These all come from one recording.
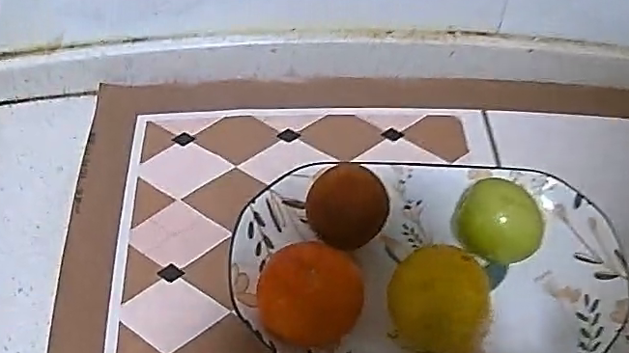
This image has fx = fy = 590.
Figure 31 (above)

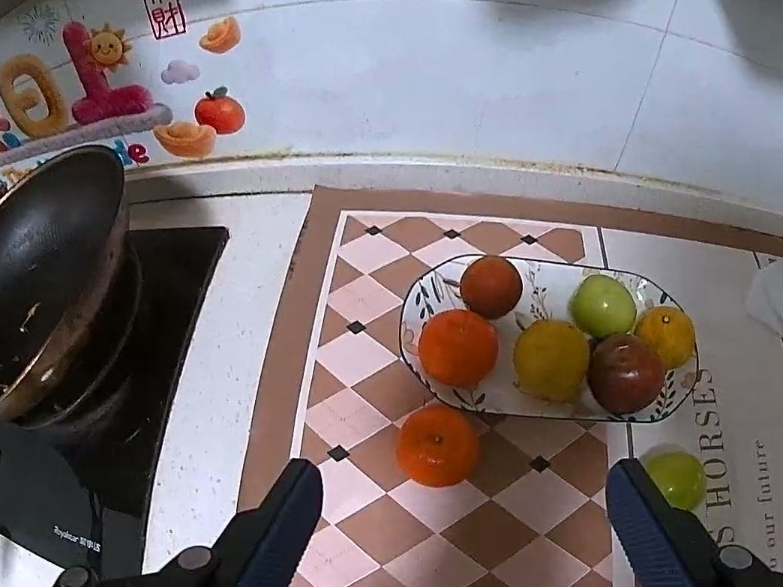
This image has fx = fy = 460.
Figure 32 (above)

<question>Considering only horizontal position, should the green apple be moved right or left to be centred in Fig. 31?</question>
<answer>left</answer>
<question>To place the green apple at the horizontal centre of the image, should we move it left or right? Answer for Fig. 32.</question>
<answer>left</answer>
